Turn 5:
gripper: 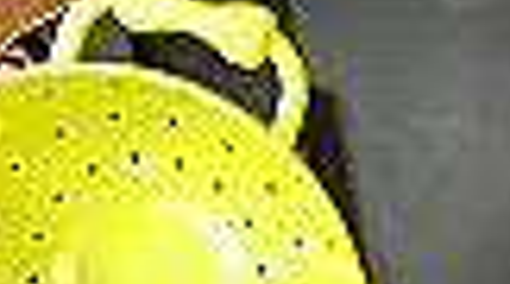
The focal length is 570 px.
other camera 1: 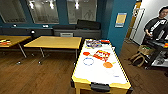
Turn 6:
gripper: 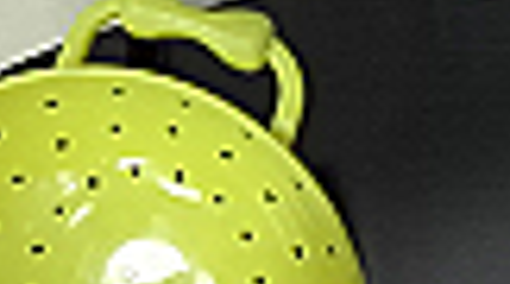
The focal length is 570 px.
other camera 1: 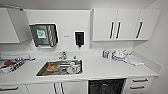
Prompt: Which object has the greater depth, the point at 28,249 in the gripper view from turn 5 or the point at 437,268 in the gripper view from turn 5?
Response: The point at 437,268 in the gripper view from turn 5

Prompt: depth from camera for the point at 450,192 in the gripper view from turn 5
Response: 0.427 metres

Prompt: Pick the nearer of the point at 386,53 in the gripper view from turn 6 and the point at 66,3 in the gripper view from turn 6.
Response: The point at 386,53 in the gripper view from turn 6

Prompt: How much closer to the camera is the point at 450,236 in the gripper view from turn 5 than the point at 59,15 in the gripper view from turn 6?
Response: 0.506 metres

